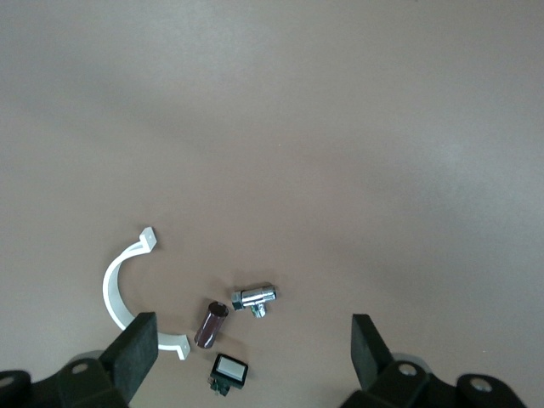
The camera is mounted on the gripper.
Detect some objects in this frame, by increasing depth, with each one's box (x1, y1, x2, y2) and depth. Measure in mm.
- silver metal pipe fitting: [231, 286, 276, 318], 437 mm
- brown cylinder: [195, 302, 229, 348], 454 mm
- white curved plastic handle: [103, 227, 190, 360], 464 mm

